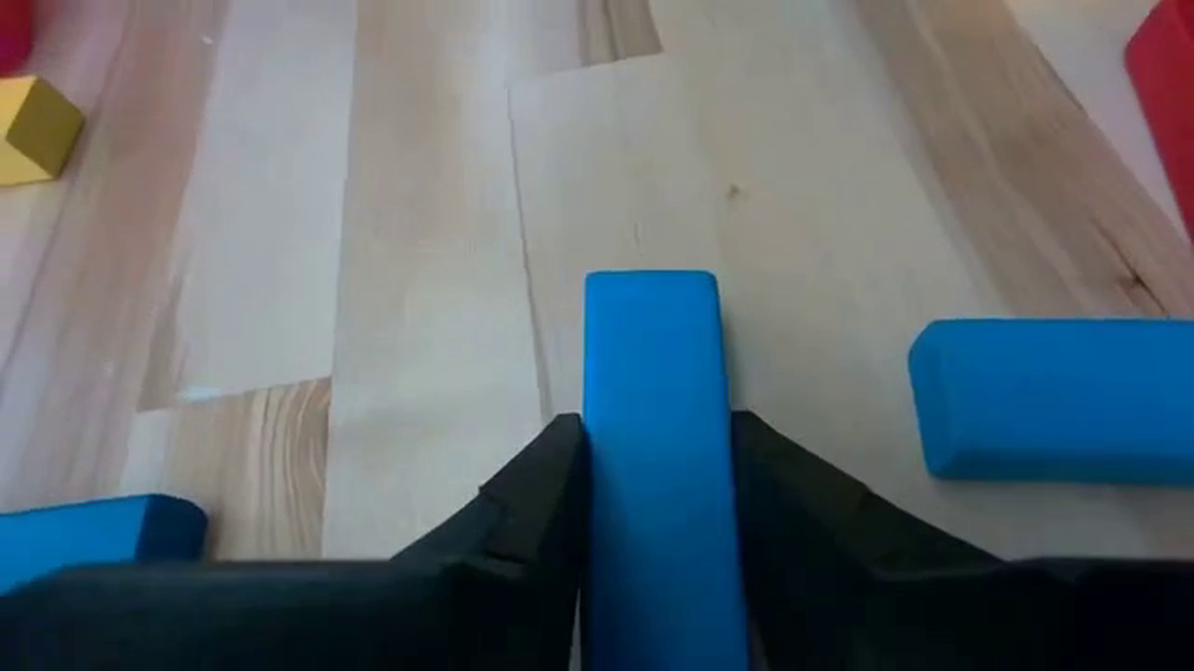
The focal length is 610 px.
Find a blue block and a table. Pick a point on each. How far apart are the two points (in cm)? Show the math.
Blue block: at (652, 438), depth: about 9.3 cm
Table: at (375, 224), depth: about 13.9 cm
Difference in the image plane: about 7.3 cm
Depth difference = 13.9 - 9.3 = 4.6 cm
Total distance = sqrt(difference in the image plane^2 + depth difference^2) = sqrt(7.3^2 + 4.6^2) = 8.6 cm
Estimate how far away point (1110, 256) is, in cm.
11.7
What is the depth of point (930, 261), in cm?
12.2
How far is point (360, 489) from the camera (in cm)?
11.3
